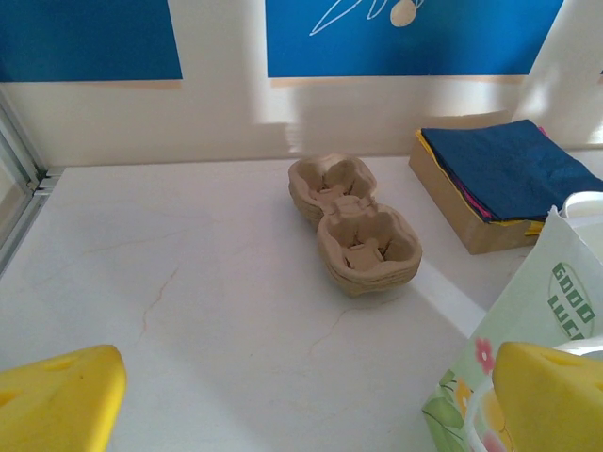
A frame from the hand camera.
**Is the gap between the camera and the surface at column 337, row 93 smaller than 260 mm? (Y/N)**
N

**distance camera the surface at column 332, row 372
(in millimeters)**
370 mm

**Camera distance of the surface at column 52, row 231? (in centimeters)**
49.5 cm

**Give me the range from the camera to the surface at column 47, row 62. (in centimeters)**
50.2 cm

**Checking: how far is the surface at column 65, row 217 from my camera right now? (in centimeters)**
51.4 cm

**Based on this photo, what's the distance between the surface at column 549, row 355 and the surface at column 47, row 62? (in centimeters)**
63.4 cm

